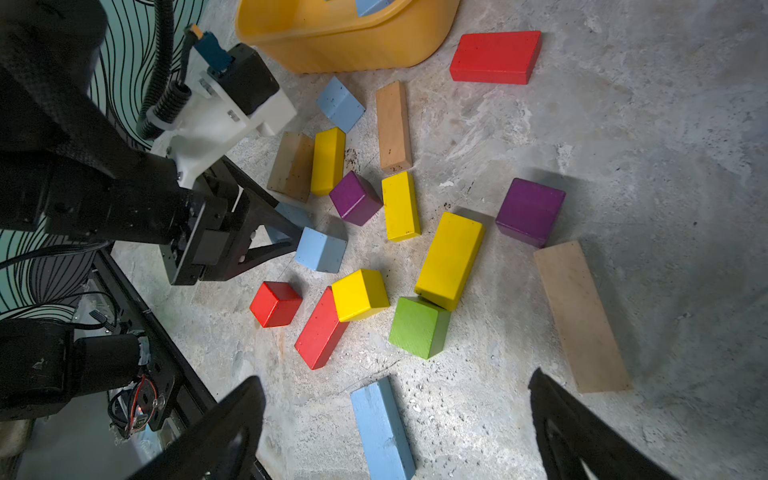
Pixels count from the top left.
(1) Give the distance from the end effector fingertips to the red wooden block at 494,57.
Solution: 222 mm
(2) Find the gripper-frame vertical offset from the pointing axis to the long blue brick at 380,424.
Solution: Down by 110 mm
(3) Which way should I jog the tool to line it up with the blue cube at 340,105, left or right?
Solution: Left
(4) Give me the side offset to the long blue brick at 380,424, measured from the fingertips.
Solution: Left by 8 mm
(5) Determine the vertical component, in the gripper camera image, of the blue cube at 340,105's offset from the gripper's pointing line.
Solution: Up by 78 mm
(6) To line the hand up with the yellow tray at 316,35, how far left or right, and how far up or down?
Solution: Left by 68 mm, then up by 130 mm
